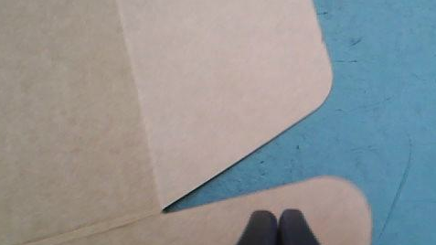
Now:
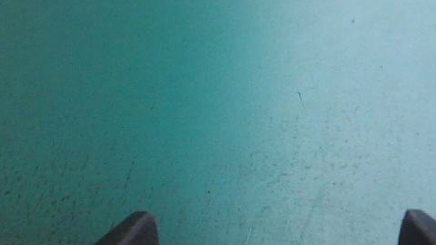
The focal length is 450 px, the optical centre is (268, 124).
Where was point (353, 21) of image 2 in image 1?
out of view
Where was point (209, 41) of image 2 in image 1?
out of view
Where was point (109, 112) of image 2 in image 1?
out of view
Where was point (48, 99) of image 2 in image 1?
out of view
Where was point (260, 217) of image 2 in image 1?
out of view
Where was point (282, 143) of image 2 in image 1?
out of view
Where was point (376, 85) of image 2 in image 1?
out of view
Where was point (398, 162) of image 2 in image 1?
out of view
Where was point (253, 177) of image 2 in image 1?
out of view
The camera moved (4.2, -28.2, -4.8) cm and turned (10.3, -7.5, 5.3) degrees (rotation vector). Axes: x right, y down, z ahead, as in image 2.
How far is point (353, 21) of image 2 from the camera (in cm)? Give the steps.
Same point in image 1: out of view, so can't triangulate
Estimated depth ~ 42.3 cm
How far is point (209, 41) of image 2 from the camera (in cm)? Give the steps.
Same point in image 1: out of view, so can't triangulate
Estimated depth ~ 44.6 cm
